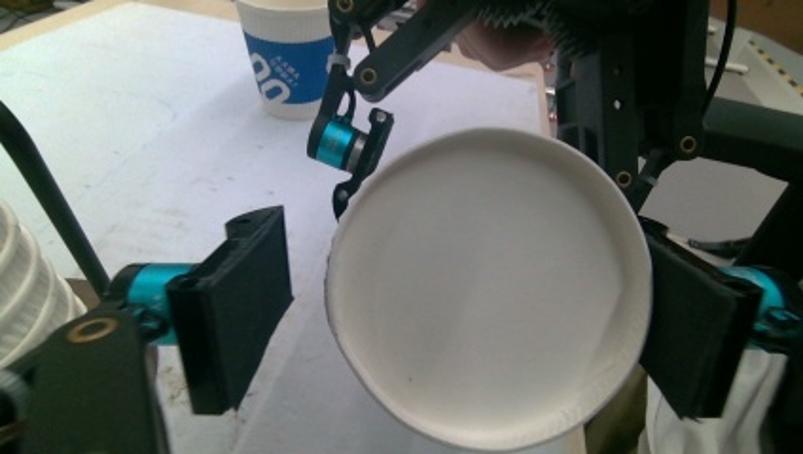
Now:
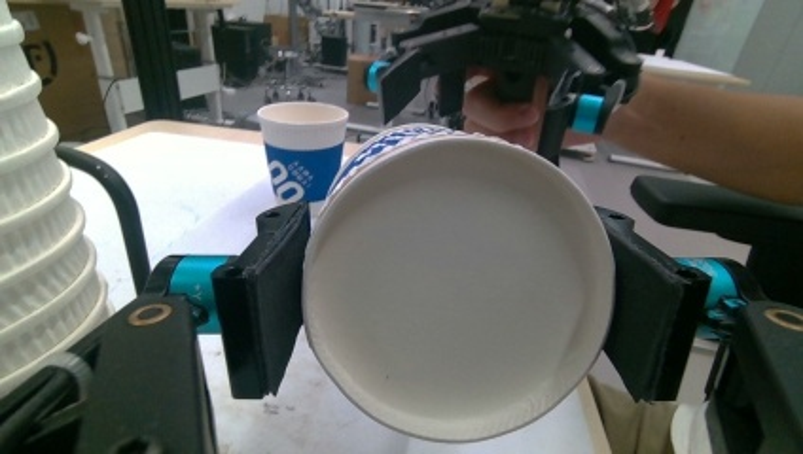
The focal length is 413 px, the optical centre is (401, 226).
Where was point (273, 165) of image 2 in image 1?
[254, 58]
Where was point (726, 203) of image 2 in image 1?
[776, 135]
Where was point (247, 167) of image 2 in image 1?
[233, 53]
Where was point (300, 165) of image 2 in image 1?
[283, 61]
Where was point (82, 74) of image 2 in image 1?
out of view
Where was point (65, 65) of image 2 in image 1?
out of view
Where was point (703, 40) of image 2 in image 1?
out of view
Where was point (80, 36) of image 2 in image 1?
out of view
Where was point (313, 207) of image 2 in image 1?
[301, 109]
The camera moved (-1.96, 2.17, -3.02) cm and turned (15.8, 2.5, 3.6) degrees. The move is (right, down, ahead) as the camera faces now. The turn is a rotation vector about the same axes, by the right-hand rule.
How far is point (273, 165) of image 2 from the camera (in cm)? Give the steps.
In image 1: (254, 58)
Lens distortion: small
Corrected for the turn = (254, 58) rotated by (-15.8, -2.5, -3.6) degrees = (237, 188)
Disparity in x = 237 - 273 = -36 px
Pixels from centre = 237 - 401 = -164 px
Depth = (focal length · move right - pixels from centre · move ahead) / disparity = (413 · (-1.96) - (-164) · (-3.02)) / (-36) = (-809.48 - 495.28) / (-36) = -1304.76 / (-36) = 36.2 cm
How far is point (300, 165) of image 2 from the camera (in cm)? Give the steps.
In image 1: (283, 61)
Lens distortion: small
Corrected for the turn = (283, 61) rotated by (-15.8, -2.5, -3.6) degrees = (265, 189)
Disparity in x = 265 - 300 = -35 px
Pixels from centre = 265 - 401 = -136 px
Depth = (focal length · move right - pixels from centre · move ahead) / disparity = (413 · (-1.96) - (-136) · (-3.02)) / (-35) = (-809.48 - 410.72) / (-35) = -1220.2 / (-35) = 34.9 cm
